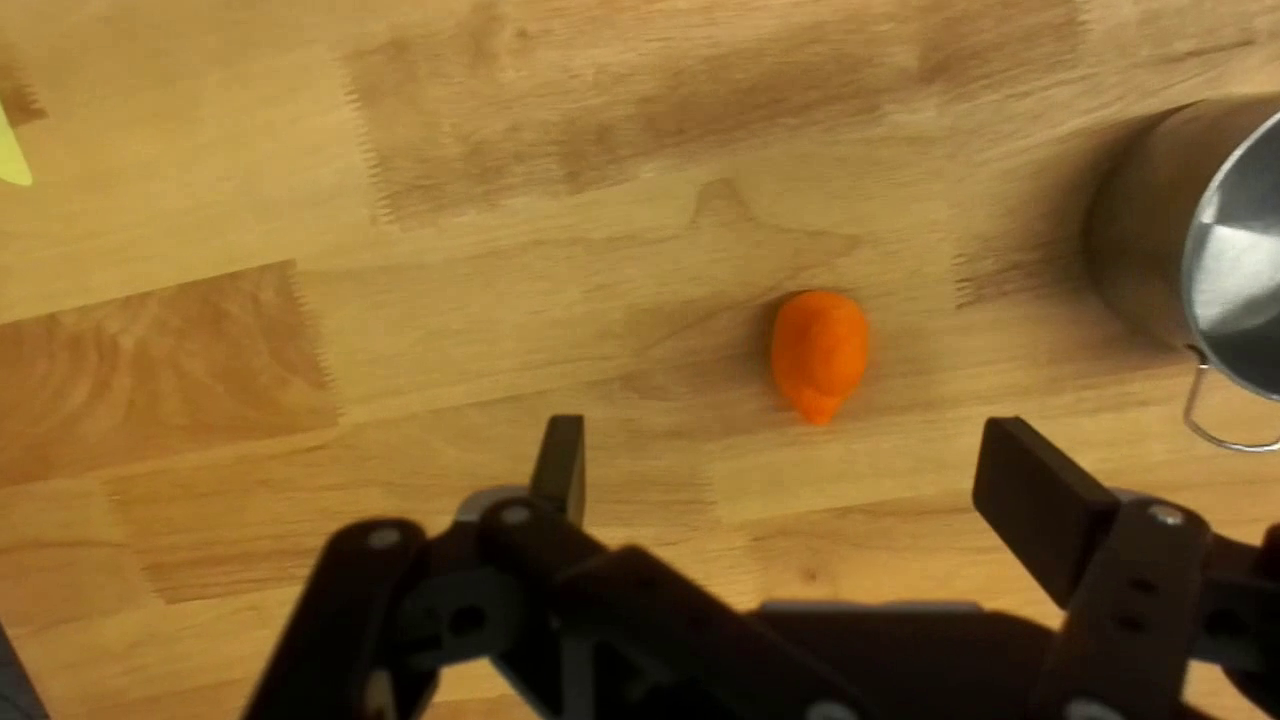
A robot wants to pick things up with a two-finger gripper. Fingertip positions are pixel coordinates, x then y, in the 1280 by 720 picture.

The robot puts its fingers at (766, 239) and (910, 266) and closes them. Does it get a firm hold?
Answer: No

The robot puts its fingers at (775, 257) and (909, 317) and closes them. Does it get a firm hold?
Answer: No

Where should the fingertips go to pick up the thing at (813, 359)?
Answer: [[742, 333], [877, 365]]

